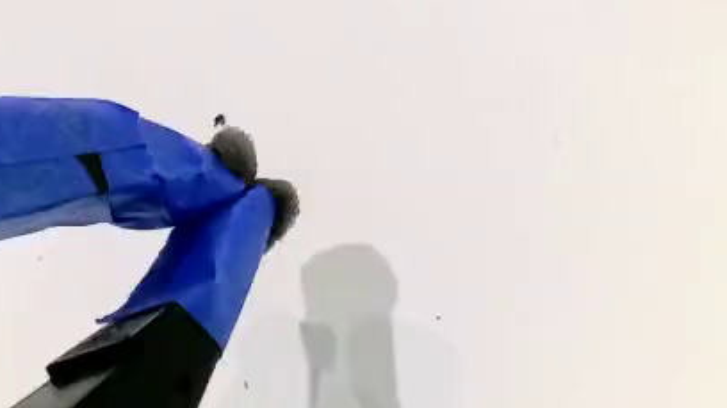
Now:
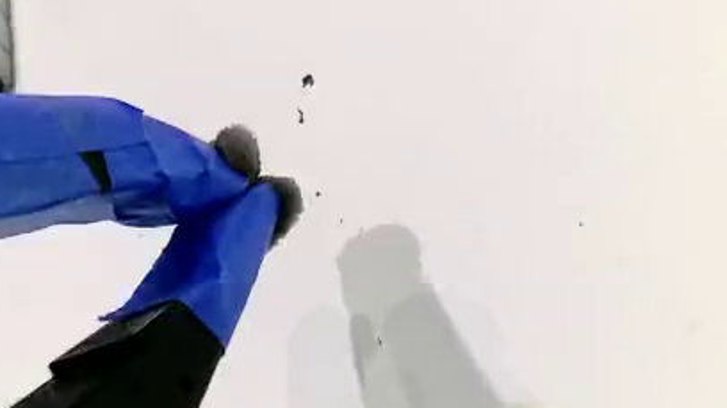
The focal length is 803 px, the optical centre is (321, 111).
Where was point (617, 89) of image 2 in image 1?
[488, 203]
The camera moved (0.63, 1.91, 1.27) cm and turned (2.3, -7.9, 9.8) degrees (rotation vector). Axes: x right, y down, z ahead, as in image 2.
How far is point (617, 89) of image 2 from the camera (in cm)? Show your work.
Same point in image 1: (488, 203)
Lens distortion: small
Without the rotation = (488, 203) rotated by (-2.3, 7.9, -9.8) degrees = (625, 199)
Parallax in y = 199 − 89 = 110 px
Pixels from centre = 199 − 111 = 88 px
Depth = (focal length × move down − pixels from centre × move ahead) ÷ parallax = (803 × 1.91 − 88 × 1.27) ÷ 110 = (1533.73 − 111.76) ÷ 110 = 1421.97 ÷ 110 = 12.9 cm
